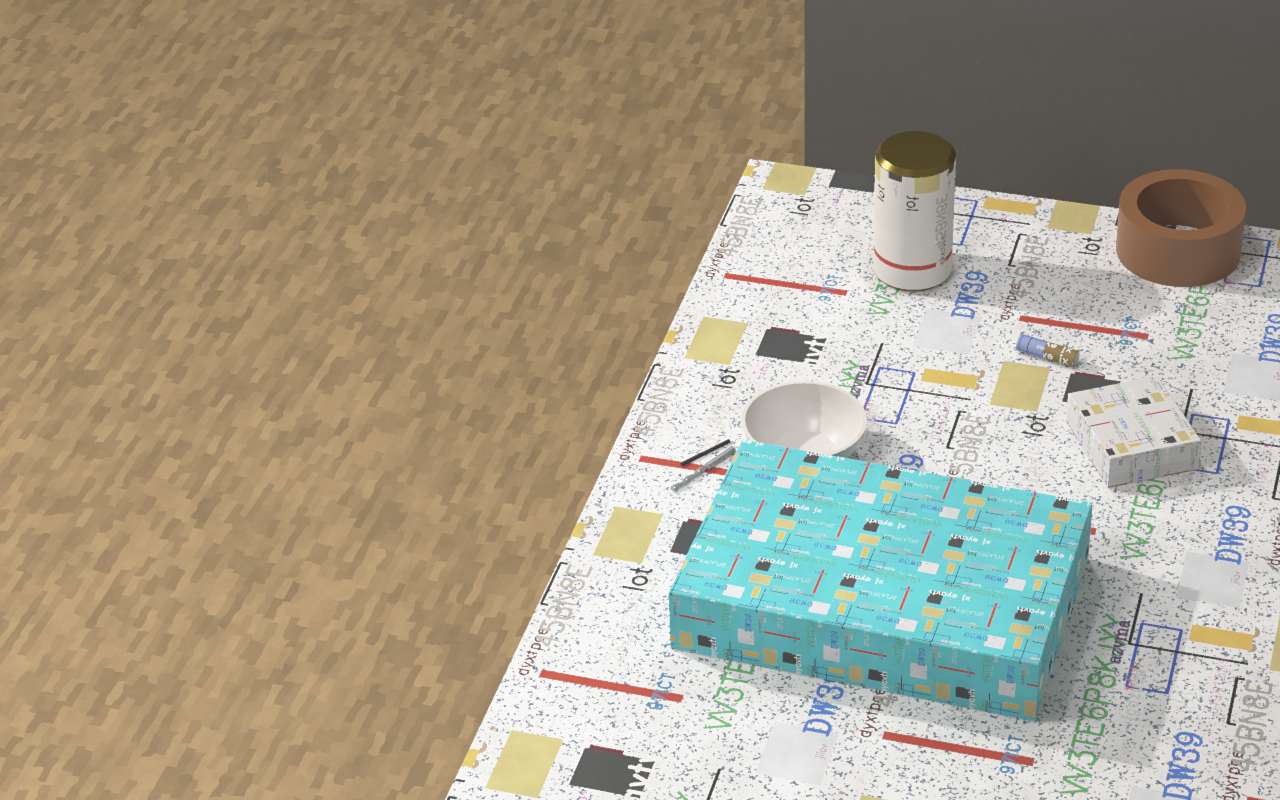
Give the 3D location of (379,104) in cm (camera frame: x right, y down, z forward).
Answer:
(-38.9, -44.2, 450.7)

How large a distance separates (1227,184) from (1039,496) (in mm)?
458

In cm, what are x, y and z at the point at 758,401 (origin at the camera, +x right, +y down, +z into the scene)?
(9.3, 0.1, 235.8)

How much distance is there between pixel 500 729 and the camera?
2.126 meters

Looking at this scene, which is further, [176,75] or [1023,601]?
[176,75]

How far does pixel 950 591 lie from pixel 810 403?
0.922 ft

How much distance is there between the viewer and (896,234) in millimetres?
2485

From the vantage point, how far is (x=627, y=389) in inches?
155.10

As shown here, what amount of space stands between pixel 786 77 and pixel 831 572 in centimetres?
244.5

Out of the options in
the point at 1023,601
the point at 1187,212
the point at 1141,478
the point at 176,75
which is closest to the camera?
the point at 1023,601

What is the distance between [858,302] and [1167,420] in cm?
30.6

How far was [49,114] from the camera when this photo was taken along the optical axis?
451.6 cm

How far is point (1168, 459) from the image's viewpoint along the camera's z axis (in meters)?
2.310

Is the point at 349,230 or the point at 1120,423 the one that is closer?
the point at 1120,423

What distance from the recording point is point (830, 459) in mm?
2263

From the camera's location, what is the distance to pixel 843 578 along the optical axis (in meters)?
2.156

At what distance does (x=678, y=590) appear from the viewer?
7.061 ft

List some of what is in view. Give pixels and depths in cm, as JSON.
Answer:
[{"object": "bowl", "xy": [806, 418], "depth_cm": 237.4}]
